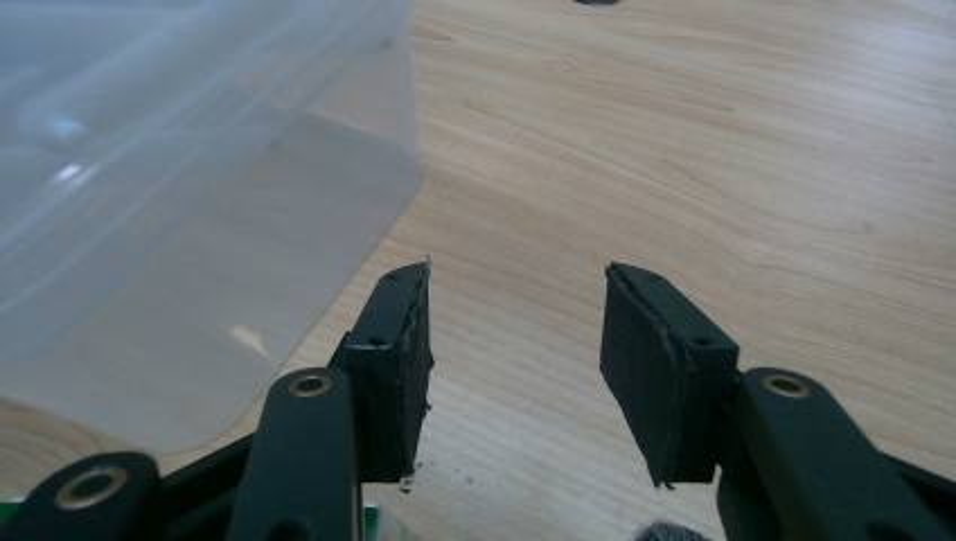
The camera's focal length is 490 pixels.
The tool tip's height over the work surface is 82 mm.
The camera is 179 mm above the work surface.
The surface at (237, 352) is 23 mm above the work surface.
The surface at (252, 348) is 18 mm above the work surface.
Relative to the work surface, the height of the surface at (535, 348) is 0 mm.
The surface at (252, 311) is 33 mm above the work surface.
